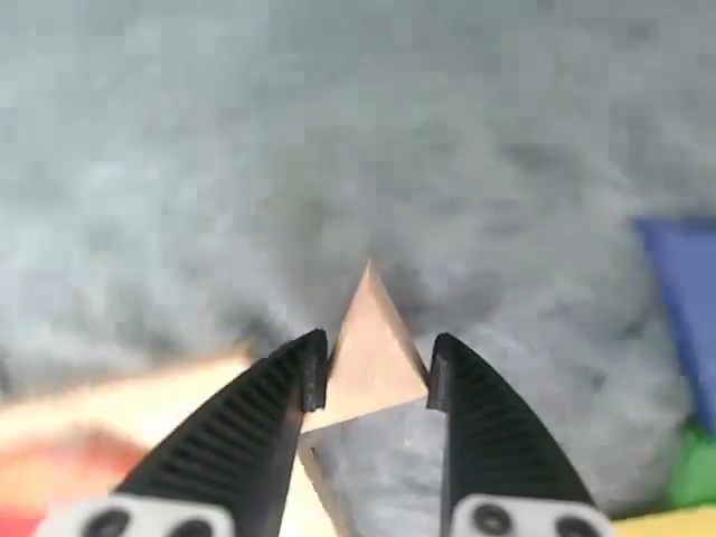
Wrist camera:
Find the depth of the tan triangle seen at (369, 335). -> Approx. 11.9 centimeters
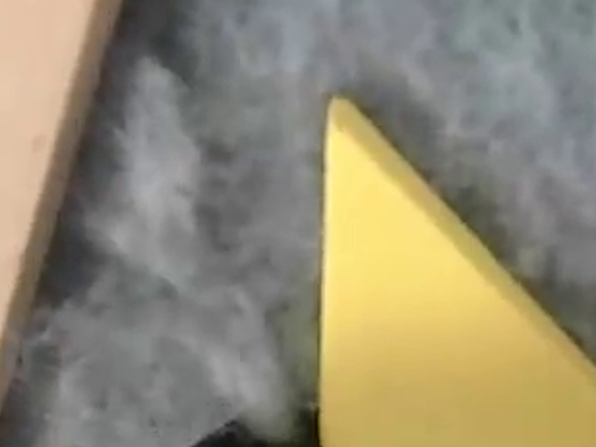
Find the depth of the yellow triangle seen at (461, 403). -> Approx. 10.7 centimeters
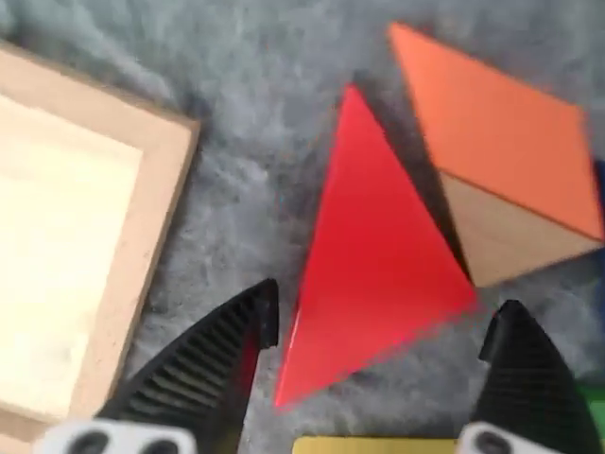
Find the depth of the red triangle seen at (369, 256). -> Approx. 10.7 centimeters
